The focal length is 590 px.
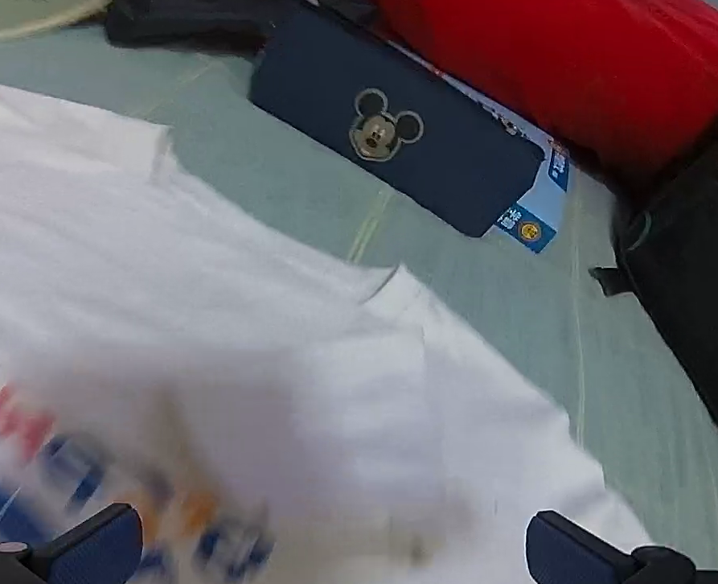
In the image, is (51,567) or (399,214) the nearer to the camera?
(51,567)

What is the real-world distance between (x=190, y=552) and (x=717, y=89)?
60.6 cm

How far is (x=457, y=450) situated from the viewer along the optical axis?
25.4 centimetres

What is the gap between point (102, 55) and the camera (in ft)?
1.20

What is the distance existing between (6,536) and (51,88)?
27.5 cm

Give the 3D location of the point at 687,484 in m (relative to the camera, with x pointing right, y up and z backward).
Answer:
(0.225, -0.123, -0.348)

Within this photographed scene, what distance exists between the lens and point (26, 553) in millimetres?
82

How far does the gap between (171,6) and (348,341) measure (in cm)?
28.7

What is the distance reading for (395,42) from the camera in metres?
0.53

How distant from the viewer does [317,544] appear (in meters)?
0.20

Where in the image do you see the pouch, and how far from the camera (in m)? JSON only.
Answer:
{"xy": [397, 131], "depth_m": 0.386}

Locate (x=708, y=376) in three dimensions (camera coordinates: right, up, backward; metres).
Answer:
(0.291, -0.060, -0.434)

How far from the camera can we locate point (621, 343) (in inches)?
16.35

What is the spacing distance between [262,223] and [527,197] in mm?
214

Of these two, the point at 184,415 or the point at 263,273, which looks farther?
the point at 263,273

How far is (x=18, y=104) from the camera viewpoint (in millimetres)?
281

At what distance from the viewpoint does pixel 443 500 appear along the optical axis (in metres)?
0.23

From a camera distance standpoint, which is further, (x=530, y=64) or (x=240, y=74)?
(x=530, y=64)
